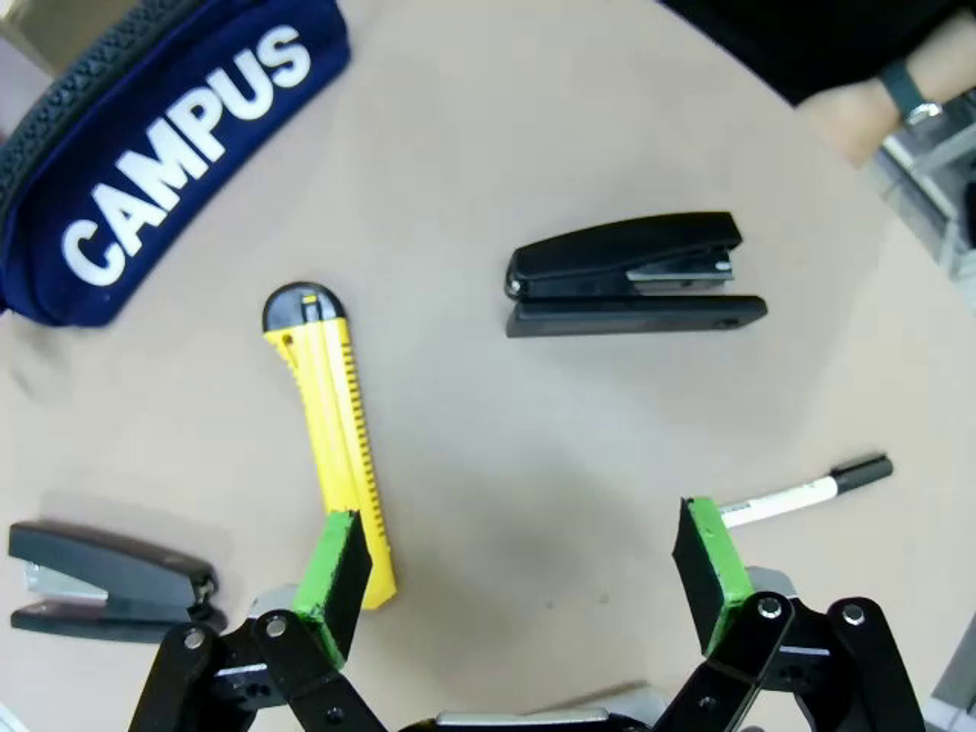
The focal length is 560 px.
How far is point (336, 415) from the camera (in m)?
0.23
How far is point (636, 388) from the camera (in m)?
0.26
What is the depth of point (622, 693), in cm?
24.1
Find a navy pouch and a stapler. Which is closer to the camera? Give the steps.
Navy pouch: pixel (163, 107), depth ≈ 19.2 cm
Stapler: pixel (612, 278), depth ≈ 23.7 cm
Compare the depths: 19.2 < 23.7
Closer: navy pouch
